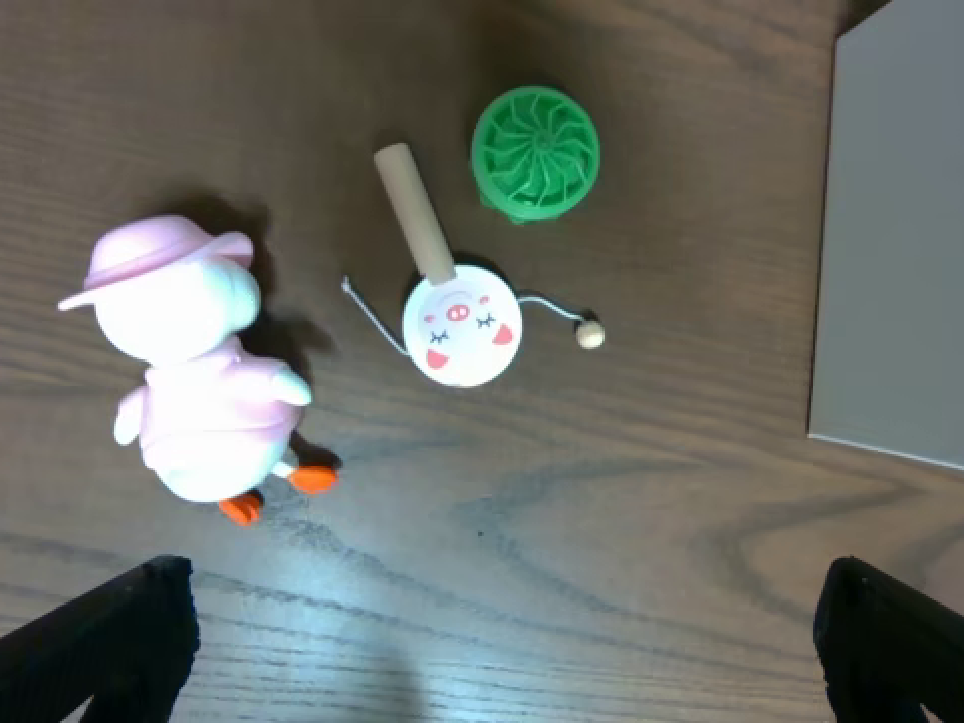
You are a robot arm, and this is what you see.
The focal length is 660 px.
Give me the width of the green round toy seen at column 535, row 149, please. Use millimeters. ~50mm
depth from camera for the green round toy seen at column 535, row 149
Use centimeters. ~25.2cm
